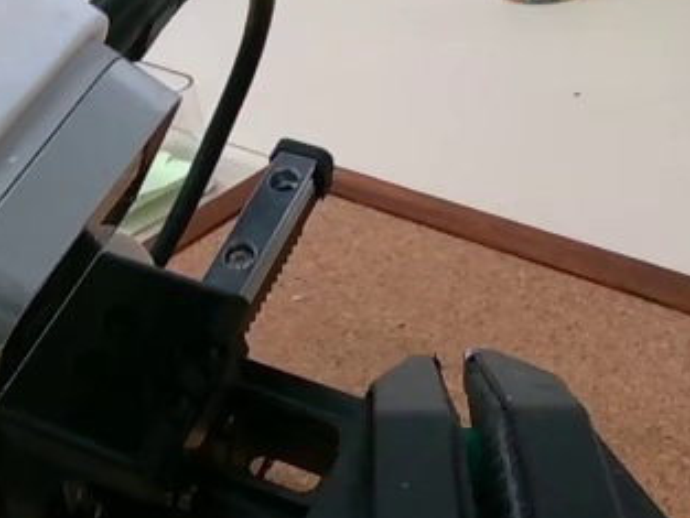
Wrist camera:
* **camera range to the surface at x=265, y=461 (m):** 0.16
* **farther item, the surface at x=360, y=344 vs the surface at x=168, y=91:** surface at x=360, y=344
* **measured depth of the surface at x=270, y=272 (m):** 0.16
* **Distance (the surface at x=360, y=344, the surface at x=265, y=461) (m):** 0.12
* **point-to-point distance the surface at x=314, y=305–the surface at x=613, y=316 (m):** 0.10
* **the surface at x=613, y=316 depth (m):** 0.28
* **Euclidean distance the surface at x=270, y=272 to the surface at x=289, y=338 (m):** 0.13
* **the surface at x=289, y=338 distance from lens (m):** 0.29
